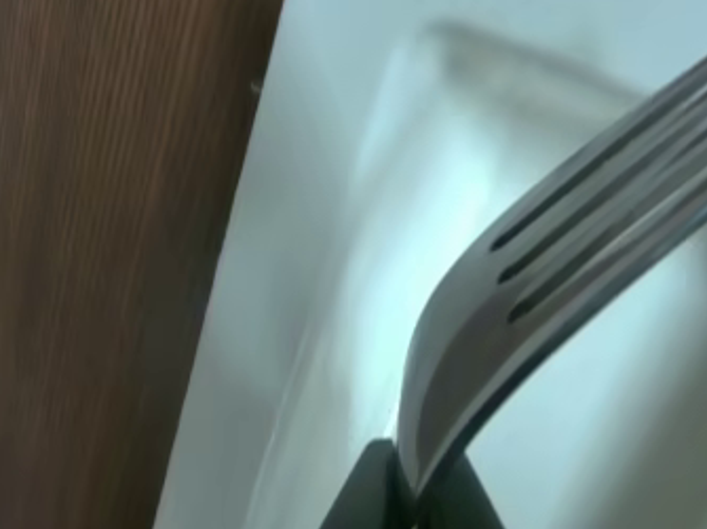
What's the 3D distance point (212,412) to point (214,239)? 5.9 cm
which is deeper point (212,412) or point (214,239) point (214,239)
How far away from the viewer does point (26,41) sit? 19.5 cm
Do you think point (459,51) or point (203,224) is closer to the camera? point (459,51)
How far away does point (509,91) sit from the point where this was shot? 11.1 cm
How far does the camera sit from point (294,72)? 10.8 cm
